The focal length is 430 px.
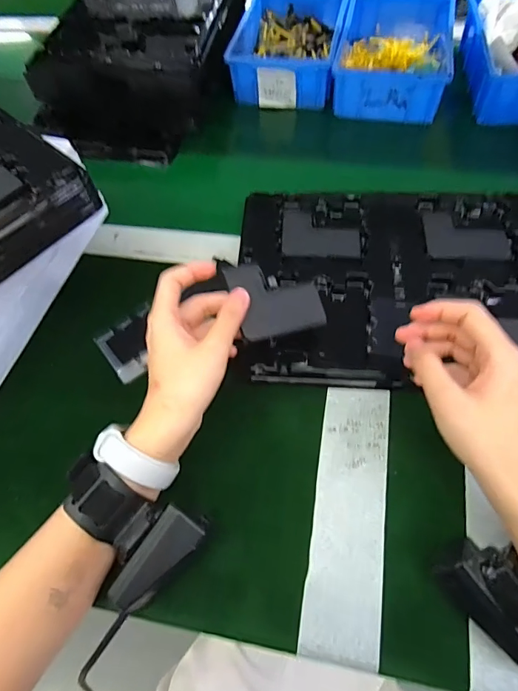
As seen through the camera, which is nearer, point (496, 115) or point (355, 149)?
point (496, 115)

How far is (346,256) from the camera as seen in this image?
422mm

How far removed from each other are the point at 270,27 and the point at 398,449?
63.5 centimetres

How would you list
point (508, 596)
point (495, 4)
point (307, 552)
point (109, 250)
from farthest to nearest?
point (495, 4), point (109, 250), point (307, 552), point (508, 596)

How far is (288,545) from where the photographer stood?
0.317 metres

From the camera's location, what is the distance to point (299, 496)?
1.090 ft

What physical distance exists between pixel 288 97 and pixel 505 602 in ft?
1.880

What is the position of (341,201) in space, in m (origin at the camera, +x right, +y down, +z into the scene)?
(0.088, -0.154, 0.457)

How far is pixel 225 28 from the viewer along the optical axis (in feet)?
1.832

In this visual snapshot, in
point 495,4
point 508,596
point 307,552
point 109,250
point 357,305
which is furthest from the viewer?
point 495,4

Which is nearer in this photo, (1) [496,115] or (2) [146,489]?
(2) [146,489]

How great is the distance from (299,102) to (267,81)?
5.0 centimetres

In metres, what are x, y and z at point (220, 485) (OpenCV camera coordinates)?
(-0.029, 0.106, 0.332)

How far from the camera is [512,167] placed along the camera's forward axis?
529mm

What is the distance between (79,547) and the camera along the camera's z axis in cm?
28.2

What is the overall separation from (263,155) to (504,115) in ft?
1.024

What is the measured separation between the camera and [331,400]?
368 millimetres

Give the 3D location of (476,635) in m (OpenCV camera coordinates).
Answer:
(0.140, 0.186, 0.287)

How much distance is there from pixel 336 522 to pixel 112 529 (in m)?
0.158

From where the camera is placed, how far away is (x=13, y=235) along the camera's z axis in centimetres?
33.0

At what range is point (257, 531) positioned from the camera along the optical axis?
1.053 feet

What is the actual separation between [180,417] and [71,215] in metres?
0.194
